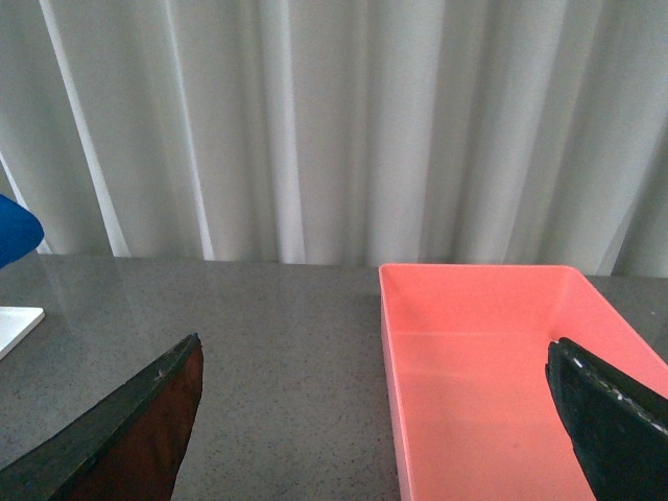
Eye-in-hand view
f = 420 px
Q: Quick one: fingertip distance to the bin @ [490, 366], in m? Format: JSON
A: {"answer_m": 0.447}
